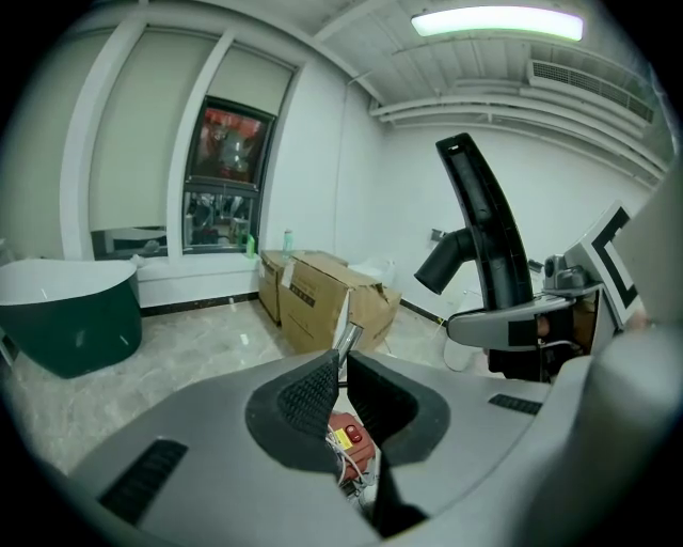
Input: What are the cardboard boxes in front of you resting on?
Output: The cardboard boxes are on the floor.
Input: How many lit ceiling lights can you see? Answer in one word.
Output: One
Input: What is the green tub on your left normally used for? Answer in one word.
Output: Bathing
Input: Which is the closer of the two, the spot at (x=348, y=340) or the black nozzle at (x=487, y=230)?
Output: The black nozzle.
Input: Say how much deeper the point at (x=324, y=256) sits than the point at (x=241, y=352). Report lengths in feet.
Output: Approx. 2.4 feet.
